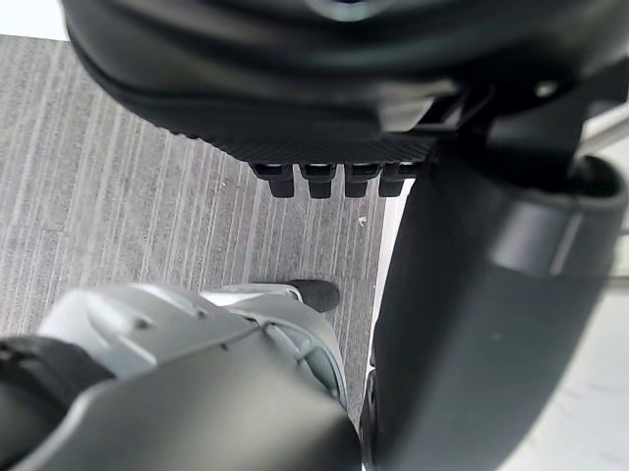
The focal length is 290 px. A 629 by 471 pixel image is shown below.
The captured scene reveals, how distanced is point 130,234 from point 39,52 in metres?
0.433

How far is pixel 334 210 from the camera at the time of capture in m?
0.648

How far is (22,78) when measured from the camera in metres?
0.582

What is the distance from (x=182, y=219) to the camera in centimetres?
60.5

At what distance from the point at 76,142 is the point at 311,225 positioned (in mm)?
503

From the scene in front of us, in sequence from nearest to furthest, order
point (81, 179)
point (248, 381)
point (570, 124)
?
point (570, 124), point (248, 381), point (81, 179)

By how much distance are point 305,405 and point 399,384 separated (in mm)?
26

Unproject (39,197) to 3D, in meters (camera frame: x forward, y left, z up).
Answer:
(0.575, 0.580, 0.106)

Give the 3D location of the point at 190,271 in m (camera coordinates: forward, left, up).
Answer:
(0.607, 0.291, -0.043)

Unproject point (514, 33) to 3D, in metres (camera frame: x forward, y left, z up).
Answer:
(0.041, -0.026, 0.030)

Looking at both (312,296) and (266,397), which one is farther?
(312,296)

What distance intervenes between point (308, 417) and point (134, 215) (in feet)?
2.168

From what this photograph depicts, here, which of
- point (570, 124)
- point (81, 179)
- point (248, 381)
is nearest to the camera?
point (570, 124)

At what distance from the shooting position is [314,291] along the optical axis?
60.0 cm

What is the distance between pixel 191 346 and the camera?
62 millimetres

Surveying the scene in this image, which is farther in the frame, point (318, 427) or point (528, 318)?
point (318, 427)

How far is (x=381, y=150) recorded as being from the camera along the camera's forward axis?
70 mm

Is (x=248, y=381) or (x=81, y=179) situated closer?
(x=248, y=381)

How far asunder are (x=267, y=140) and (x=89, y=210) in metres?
0.702

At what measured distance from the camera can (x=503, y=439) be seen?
6.3 cm

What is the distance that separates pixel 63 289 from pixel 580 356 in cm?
79.3

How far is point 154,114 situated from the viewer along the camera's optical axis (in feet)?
0.183

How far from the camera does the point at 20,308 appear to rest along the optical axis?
568mm
